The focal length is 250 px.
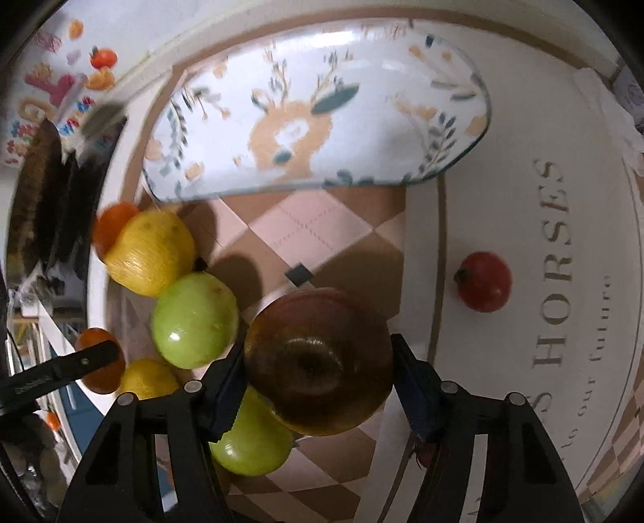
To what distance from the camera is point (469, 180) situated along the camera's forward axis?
11.6cm

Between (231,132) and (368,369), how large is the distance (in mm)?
178

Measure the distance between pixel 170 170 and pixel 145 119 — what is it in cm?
17.2

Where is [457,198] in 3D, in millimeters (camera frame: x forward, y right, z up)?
(118, 76, 42)

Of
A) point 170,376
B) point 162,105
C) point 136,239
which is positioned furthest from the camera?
point 162,105

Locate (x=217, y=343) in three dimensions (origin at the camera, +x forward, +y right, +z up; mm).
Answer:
(114, -51, -35)

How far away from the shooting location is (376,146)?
0.12 meters

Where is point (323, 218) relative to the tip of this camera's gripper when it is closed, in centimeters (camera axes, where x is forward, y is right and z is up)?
(0.9, 0.1, 6.7)

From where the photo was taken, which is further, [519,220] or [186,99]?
[186,99]

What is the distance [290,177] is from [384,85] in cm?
9.2

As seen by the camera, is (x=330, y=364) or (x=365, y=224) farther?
(x=365, y=224)

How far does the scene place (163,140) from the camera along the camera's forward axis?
16.4 cm

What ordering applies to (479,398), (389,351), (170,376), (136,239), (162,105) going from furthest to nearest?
(162,105)
(170,376)
(136,239)
(389,351)
(479,398)

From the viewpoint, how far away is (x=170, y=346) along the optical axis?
4.25 inches

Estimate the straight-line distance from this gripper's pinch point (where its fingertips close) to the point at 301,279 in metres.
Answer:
0.04

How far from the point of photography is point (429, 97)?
11.7 centimetres

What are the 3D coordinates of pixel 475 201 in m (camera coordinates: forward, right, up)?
(0.115, 0.086, 0.040)

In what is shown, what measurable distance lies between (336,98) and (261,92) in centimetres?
6.3

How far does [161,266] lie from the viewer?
117 millimetres

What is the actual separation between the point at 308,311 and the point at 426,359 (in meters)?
0.08

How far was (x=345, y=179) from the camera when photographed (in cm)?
12.7

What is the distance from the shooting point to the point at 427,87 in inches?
4.60

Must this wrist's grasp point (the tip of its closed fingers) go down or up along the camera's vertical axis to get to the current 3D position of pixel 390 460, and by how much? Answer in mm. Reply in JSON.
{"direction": "down", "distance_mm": 78}

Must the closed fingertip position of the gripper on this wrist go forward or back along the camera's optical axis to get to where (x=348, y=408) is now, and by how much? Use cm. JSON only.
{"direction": "back", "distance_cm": 5.3}

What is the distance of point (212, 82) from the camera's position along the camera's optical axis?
16.0 cm

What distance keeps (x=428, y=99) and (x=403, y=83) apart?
0.073ft

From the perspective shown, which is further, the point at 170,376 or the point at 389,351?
the point at 170,376
